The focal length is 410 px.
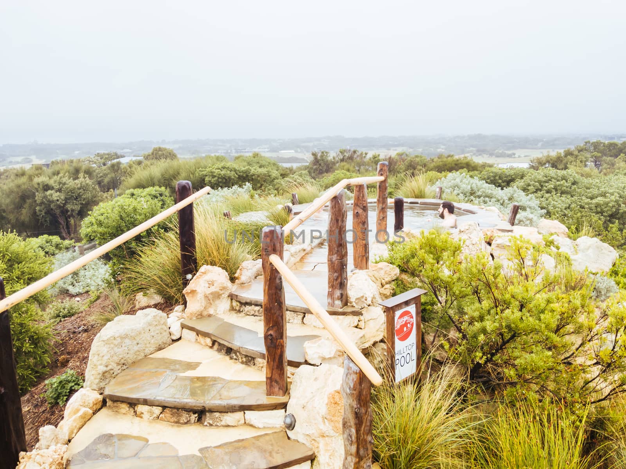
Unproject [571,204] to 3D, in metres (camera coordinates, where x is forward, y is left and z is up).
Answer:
(11.59, -7.37, 0.87)

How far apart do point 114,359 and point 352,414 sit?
7.58 feet

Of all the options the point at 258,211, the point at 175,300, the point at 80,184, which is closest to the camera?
the point at 175,300

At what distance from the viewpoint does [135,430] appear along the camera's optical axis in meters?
3.12

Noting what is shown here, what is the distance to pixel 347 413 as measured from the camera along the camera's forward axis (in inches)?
97.3

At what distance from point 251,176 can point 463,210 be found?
9.21 m

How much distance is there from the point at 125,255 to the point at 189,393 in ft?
12.2

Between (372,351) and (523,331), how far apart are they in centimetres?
126

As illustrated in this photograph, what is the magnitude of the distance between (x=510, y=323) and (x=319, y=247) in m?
3.82

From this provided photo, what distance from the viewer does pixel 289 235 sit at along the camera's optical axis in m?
6.68

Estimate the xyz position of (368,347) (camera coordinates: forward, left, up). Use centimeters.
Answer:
(368, -50, -103)

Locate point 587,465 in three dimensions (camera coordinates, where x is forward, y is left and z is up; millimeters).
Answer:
(3114, -2108, -1772)

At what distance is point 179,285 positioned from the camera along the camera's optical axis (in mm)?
4907

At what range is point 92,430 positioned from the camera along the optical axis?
3.10 m

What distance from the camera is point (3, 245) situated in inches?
228

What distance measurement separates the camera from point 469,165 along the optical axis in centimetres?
1984

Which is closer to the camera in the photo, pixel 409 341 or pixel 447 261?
pixel 409 341

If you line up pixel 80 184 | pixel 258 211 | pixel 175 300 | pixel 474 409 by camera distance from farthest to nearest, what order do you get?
pixel 80 184 > pixel 258 211 > pixel 175 300 > pixel 474 409

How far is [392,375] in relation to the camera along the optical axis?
10.7 ft

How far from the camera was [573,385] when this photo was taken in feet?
10.4

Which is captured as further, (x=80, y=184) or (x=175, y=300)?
(x=80, y=184)

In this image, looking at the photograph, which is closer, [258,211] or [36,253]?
[36,253]

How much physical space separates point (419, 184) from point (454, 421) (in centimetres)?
963
